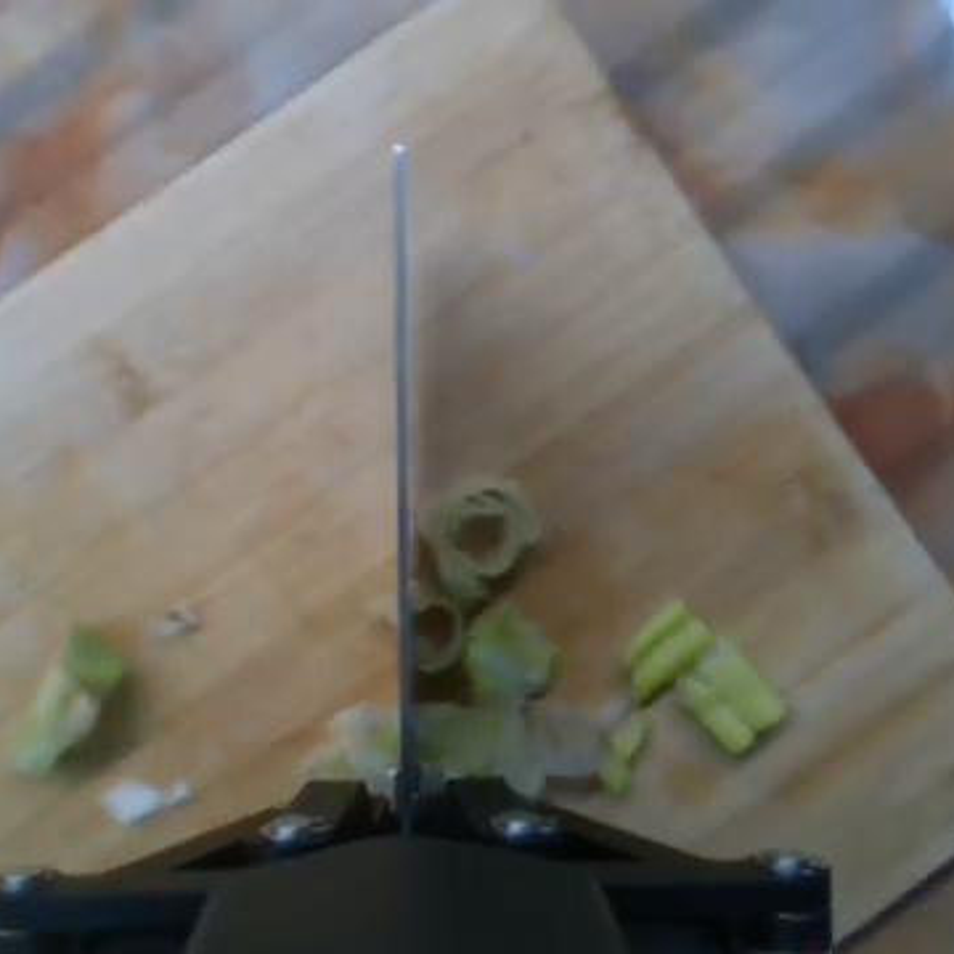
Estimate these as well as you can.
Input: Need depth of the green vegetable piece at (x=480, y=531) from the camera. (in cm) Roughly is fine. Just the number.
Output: 28
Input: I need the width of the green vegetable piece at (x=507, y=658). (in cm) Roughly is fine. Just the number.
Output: 2
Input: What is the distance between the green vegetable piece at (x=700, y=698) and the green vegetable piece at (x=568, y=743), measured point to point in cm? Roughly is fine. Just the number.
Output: 3
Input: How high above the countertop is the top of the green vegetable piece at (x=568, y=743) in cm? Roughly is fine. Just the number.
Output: 2
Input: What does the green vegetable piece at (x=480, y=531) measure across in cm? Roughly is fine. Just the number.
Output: 3
